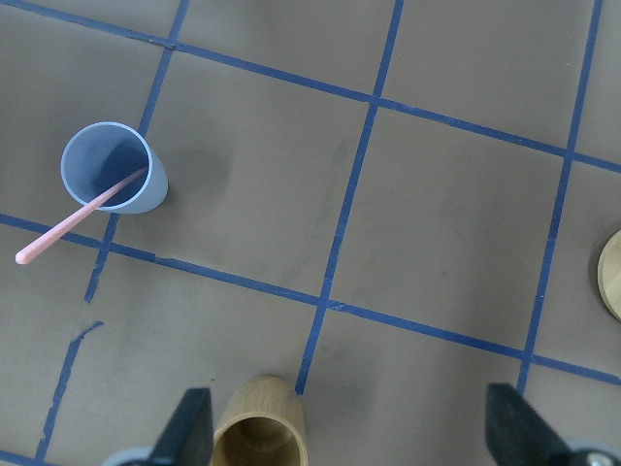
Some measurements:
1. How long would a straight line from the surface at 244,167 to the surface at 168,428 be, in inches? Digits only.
16.0
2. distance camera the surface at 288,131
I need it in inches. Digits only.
20.0
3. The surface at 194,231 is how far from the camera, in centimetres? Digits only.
49.5
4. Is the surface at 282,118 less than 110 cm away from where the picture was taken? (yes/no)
yes
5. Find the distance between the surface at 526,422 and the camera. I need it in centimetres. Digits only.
12.0
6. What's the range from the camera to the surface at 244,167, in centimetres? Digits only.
50.3
